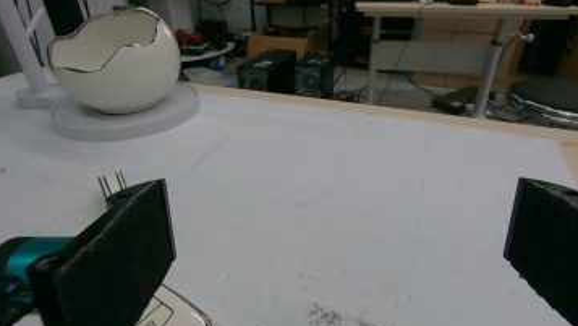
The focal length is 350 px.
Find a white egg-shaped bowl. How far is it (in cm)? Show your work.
Pixel: (114, 60)
Edges: (57, 83), (175, 44)
Span in the image = √((175 − 57)² + (83 − 44)²) = 124 px
Real span ≈ 12.9 cm
Depth = focal length × real span / span in the image = 350 × 12.9 / 124 = 36.4 cm
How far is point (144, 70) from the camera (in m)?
0.36
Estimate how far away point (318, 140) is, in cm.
36.4
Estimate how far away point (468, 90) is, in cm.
215.9
